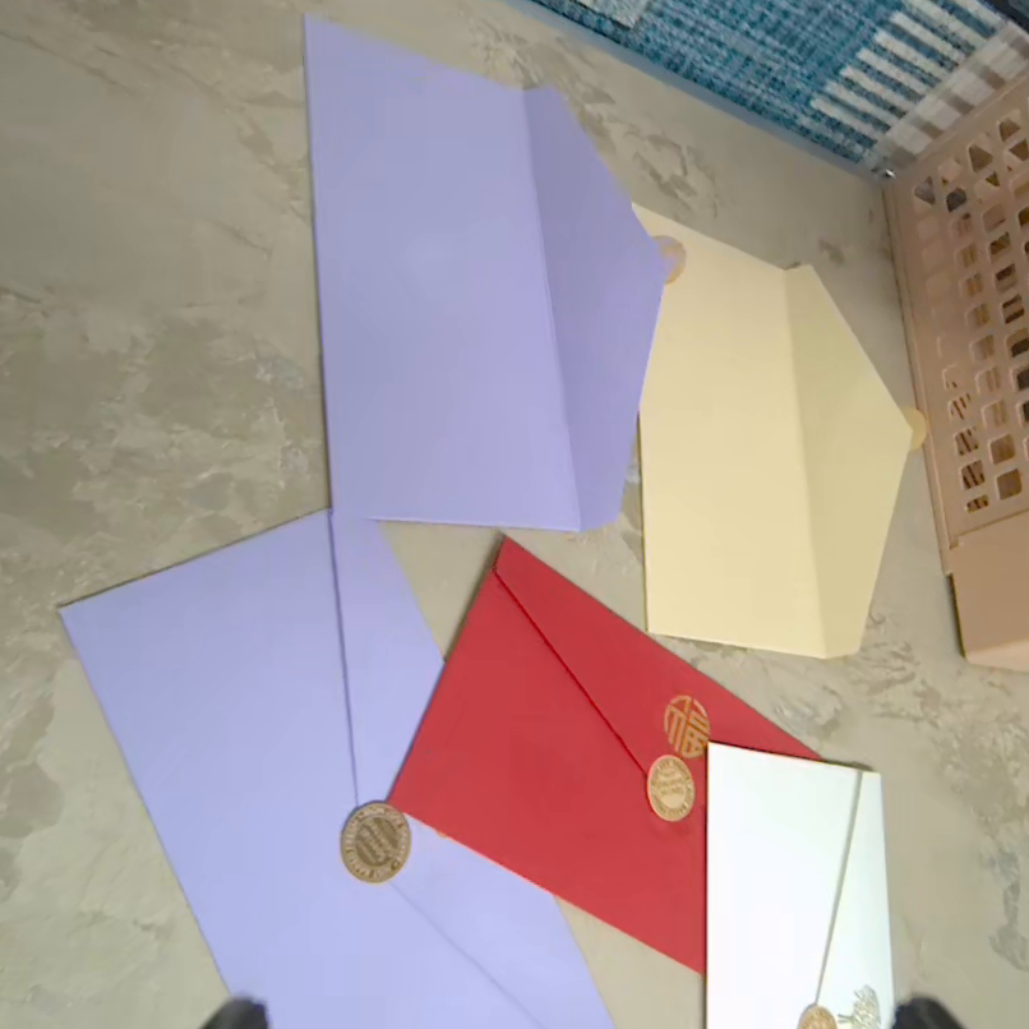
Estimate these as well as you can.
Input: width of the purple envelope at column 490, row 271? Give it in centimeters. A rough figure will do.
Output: Something like 15 cm.
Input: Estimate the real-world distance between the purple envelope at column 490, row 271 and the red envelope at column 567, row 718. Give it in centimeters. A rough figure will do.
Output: Just about 19 cm.
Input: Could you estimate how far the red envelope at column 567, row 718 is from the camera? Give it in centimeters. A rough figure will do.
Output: Estimated at 34 cm.
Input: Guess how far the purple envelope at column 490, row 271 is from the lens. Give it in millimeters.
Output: I'd estimate 388 mm.
